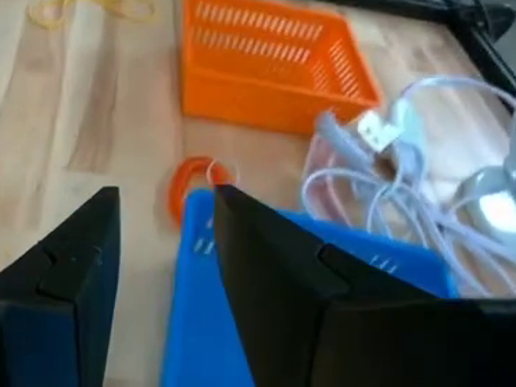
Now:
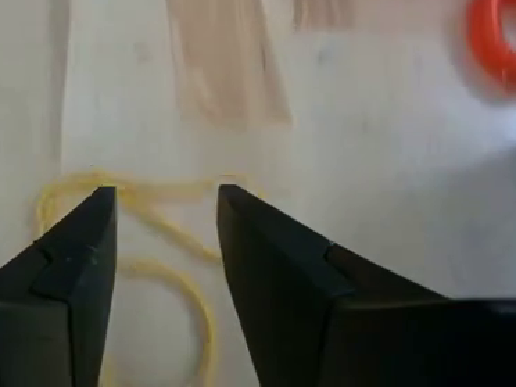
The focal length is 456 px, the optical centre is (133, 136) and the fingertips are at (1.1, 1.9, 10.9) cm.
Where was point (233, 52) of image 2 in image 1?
[21, 178]
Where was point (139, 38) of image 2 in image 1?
out of view
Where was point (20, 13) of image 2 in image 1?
out of view
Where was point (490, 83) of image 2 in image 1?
[169, 225]
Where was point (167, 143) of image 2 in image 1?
out of view
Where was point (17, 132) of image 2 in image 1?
out of view
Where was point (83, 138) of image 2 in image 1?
out of view
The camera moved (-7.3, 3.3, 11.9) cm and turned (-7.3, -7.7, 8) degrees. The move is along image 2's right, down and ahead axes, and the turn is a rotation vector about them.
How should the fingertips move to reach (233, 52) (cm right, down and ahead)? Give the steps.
Match in image 1: (21, 178)
Lens distortion: small
Without the rotation = (21, 178) rotated by (7.3, 7.7, -8) degrees = (87, 130)
Parallax in x = 87 - 233 = -146 px
Pixels from centre = 87 - 133 = -46 px
Depth = (focal length · move right - pixels from centre · move ahead) / parallax = (456 · (-7.3) - (-46) · 11.9) / (-146) = (-3328.8 - (-547.4)) / (-146) = -2781.4 / (-146) = 19.1 cm
Right of the camera = (x - centre x) · depth / focal length = (233 - 133) · 19.1 / 456 = 4.2 cm
Down from the camera = (y - centre y) · depth / focal length = (52 - 136) · 19.1 / 456 = -3.5 cm
Offset = (right, down, depth) - fingertips = (4.2, -3.5, 19.1) - (1.1, 1.9, 10.9) = (3.1, -5.4, 8.2) cm
Between the fingers? no
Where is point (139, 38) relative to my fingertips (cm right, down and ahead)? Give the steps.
Match in image 1: out of view, so can't triangulate
Depth ≈ 19.6 cm
Right of the camera = (x - centre x) · depth / focal length = (139 - 133) · 19.6 / 456 = 0.3 cm
Down from the camera = (y - centre y) · depth / focal length = (38 - 136) · 19.6 / 456 = -4.2 cm
Offset = (right, down, depth) - fingertips = (0.3, -4.2, 19.6) - (1.1, 1.9, 10.9) = (-0.8, -6.1, 8.7) cm
Between the fingers? no
